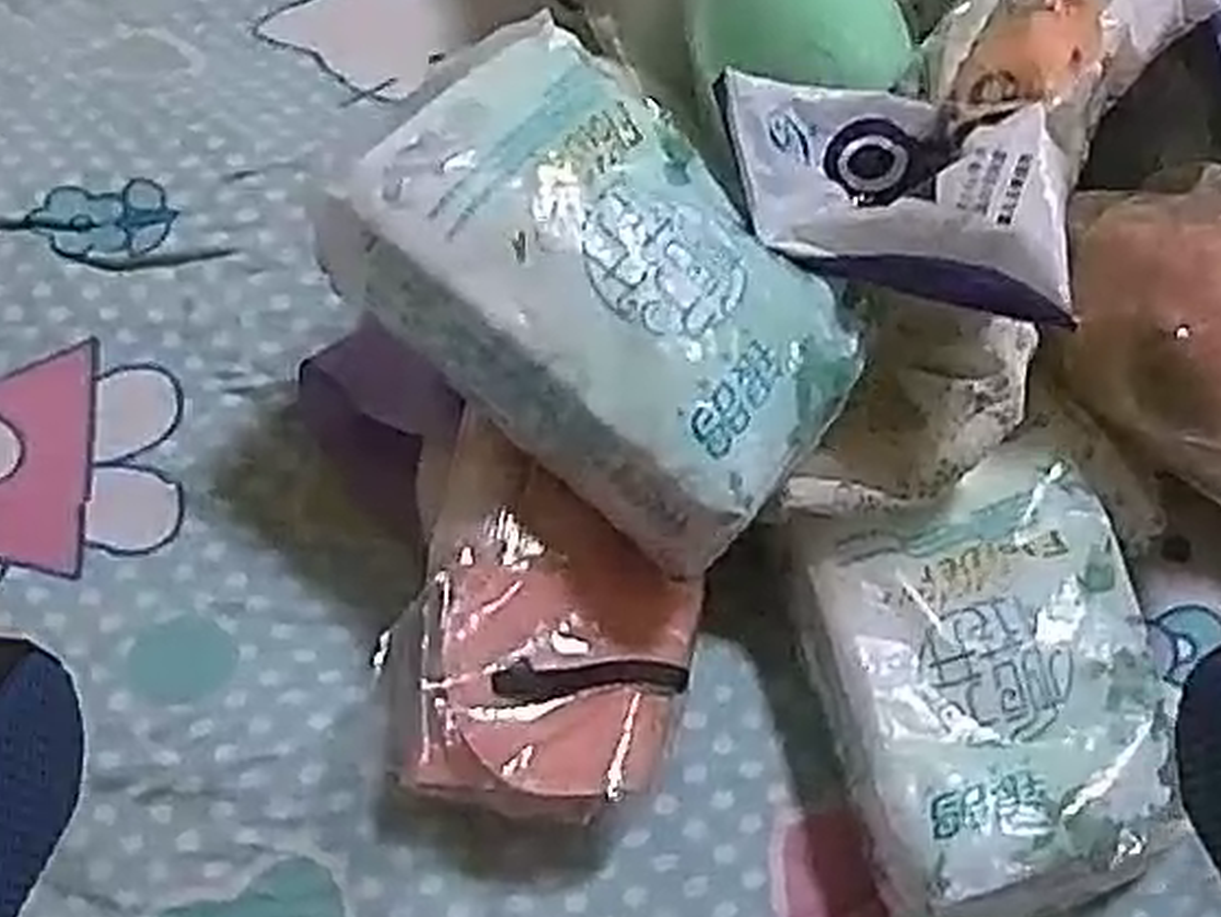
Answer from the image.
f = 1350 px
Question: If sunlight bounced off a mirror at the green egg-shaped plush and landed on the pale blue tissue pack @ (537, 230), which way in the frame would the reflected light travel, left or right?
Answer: left

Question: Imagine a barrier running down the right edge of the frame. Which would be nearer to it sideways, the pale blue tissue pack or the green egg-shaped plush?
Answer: the green egg-shaped plush

